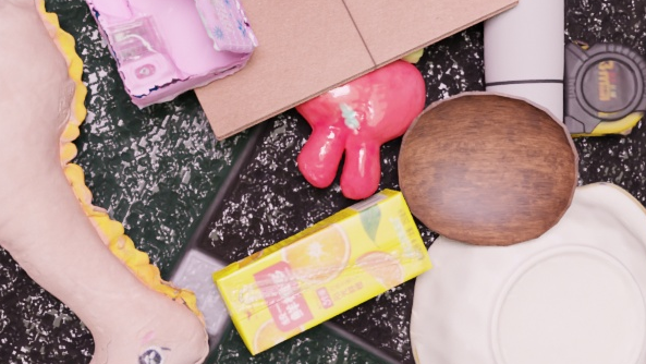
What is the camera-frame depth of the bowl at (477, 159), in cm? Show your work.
Opposite edges: (398, 168), (578, 168)
True size across the line of sight ~ 11.7 cm
Apparent size = 578 - 398 = 180 px
Focal length ~ 1000 px
Depth = focal length * true size / apparent size = 1000 * 11.7 / 180 = 65.0 cm
